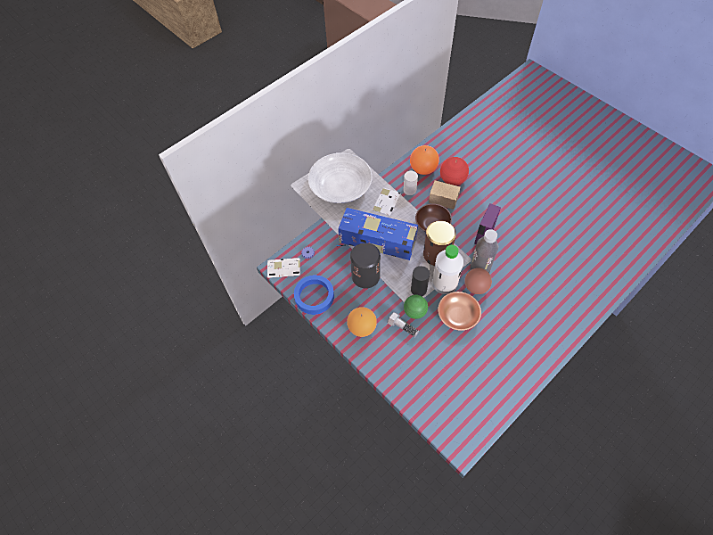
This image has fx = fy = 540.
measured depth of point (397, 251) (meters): 1.42
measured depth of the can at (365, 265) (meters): 1.31
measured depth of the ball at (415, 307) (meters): 1.30
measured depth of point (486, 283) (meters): 1.33
